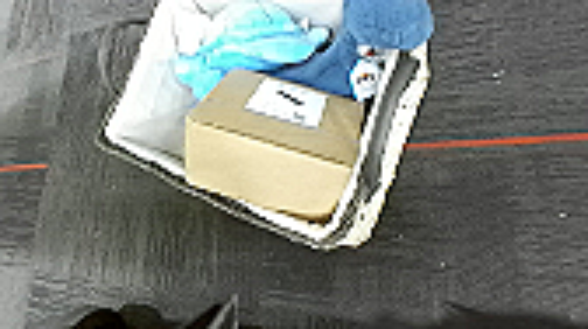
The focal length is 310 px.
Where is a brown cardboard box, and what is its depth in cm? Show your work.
Location: (274, 162)
Endpoints: (187, 120), (352, 166)
Size in pixels = √((352 - 187)² + (166 - 120)²) = 171 px
Real size ≈ 15.9 cm
Depth = focal length · real size / size in pixels = 310 · 15.9 / 171 = 28.8 cm
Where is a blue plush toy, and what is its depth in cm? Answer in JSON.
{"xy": [386, 26], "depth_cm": 25.6}
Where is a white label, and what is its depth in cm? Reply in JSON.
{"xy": [281, 99], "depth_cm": 34.3}
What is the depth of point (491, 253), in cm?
38.0
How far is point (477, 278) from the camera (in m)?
0.381
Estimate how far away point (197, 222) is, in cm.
56.1
